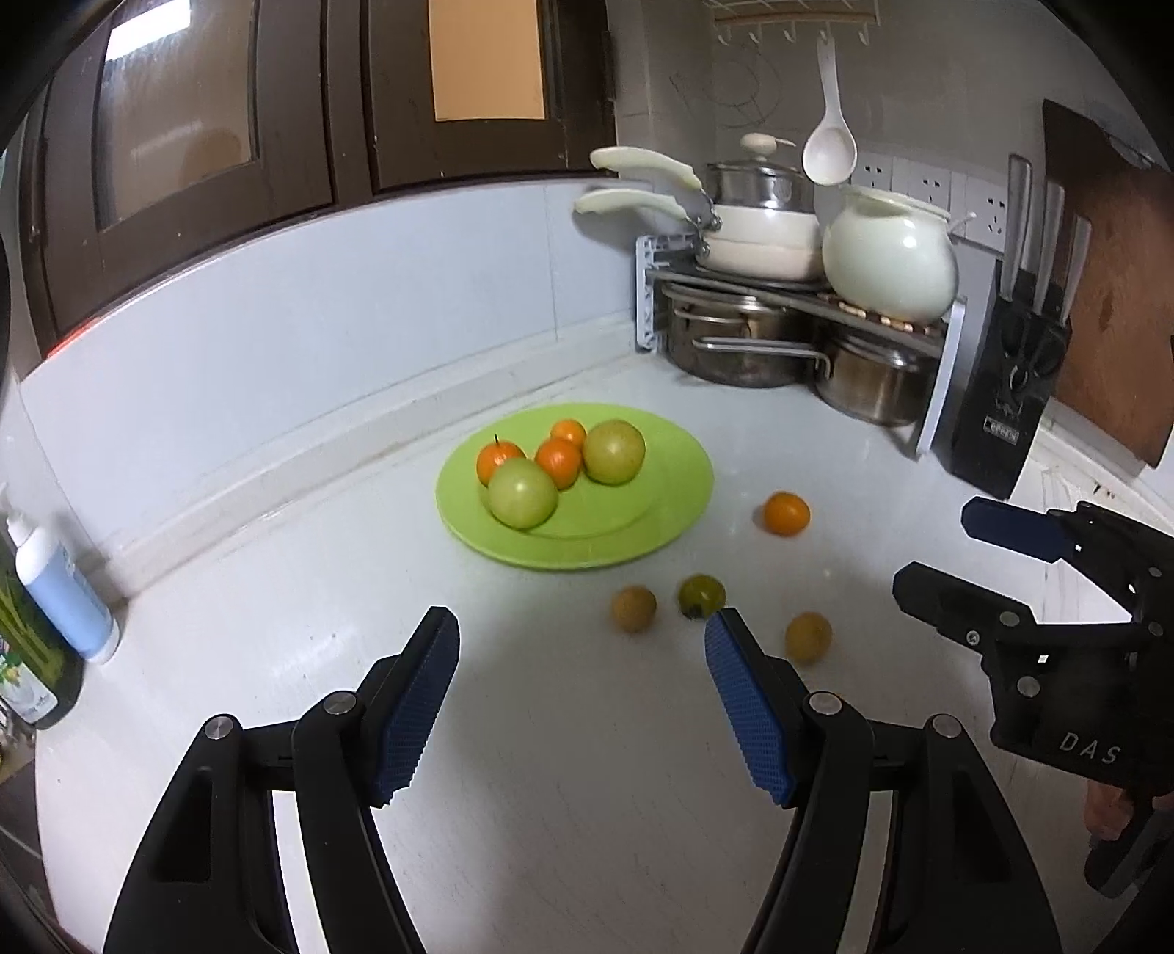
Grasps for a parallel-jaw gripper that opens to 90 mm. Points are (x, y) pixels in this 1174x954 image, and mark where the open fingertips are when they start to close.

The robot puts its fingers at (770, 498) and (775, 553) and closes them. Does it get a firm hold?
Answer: Yes

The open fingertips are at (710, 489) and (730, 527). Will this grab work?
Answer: No

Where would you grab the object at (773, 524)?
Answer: [[741, 537], [816, 509]]

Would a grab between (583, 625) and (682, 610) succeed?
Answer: Yes

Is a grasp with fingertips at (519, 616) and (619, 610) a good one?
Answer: No

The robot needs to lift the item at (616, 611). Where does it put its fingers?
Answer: [[594, 615], [671, 618]]

